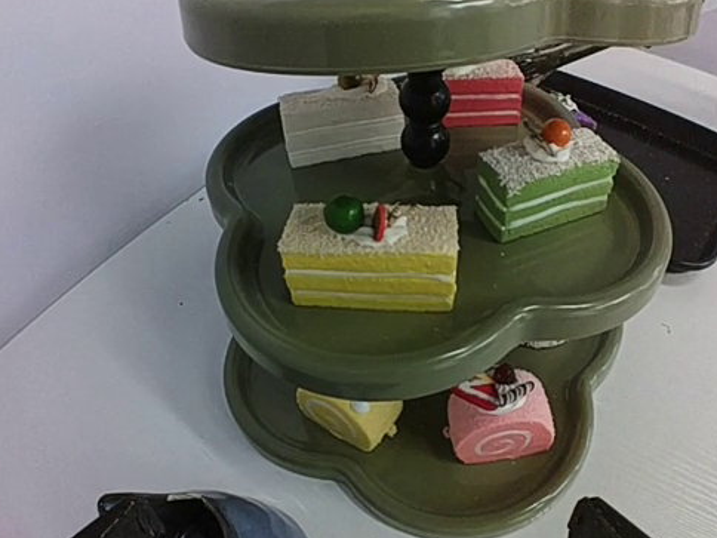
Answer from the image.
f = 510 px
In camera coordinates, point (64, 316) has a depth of 16.6 in.
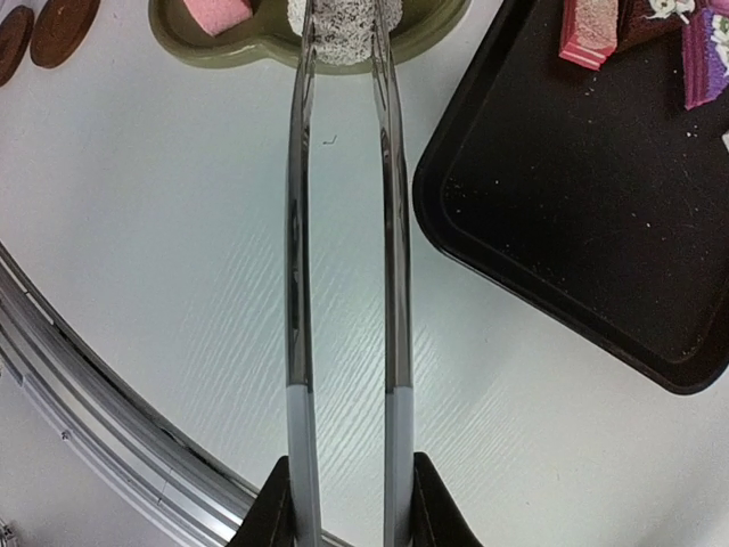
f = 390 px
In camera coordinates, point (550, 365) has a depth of 8.6 in.
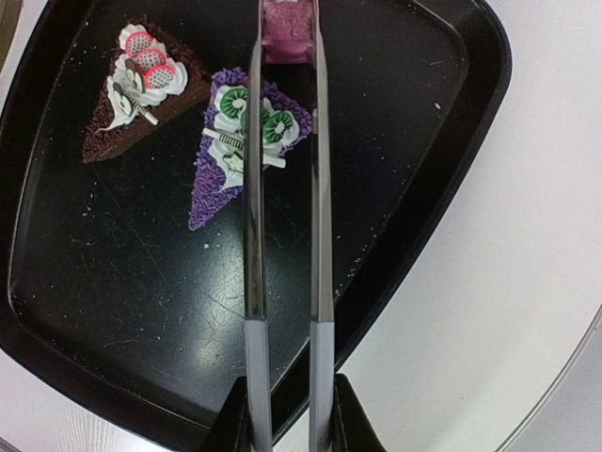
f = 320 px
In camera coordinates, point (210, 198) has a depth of 5.3 in.
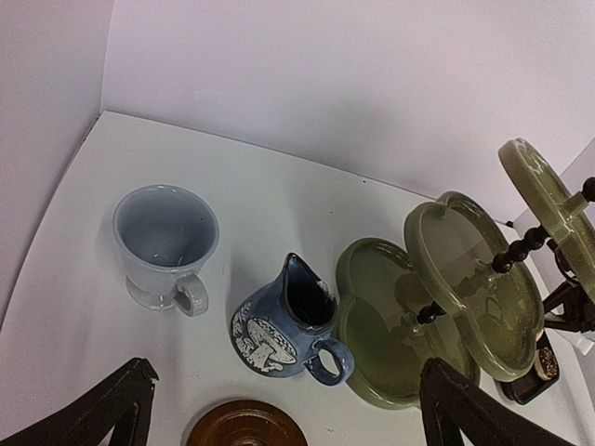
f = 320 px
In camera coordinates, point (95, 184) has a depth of 13.5 in.
